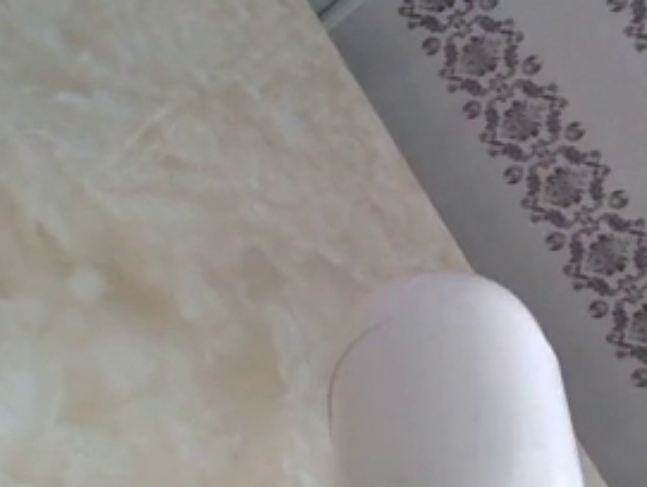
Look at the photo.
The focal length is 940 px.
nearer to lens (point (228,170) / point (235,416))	Point (235,416).
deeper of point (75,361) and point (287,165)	Point (287,165).
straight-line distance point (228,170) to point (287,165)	62 mm.
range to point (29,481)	269 mm.
